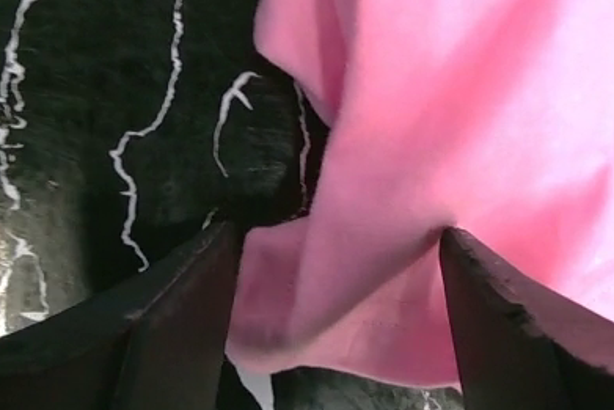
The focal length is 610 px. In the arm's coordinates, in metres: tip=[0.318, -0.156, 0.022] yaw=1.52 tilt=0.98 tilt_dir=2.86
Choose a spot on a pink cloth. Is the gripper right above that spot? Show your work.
Pink cloth: at (555, 5)
Where the gripper would land: (338, 248)
Gap right in the picture ≈ 0.042 m
Gap up in the picture ≈ 0.057 m
Picture right, in the arm's axes = (cos(yaw), sin(yaw)) = (cos(1.52), sin(1.52)) = (0.051, 0.999)
Picture up, in the arm's axes = (-sin(yaw), cos(yaw)) = (-0.999, 0.051)
Move = gap right · picture right + gap up · picture up = 0.042 · (0.051, 0.999) + 0.057 · (-0.999, 0.051) = (-0.055, 0.045) m
Goal = tip + move = (0.318, -0.156) + (-0.055, 0.045) = (0.263, -0.111) m
Length of the move = √((-0.055)² + 0.045²) = 0.071 m
Lined up (within 0.02 m)? 0.071 ≥ 0.02, so no
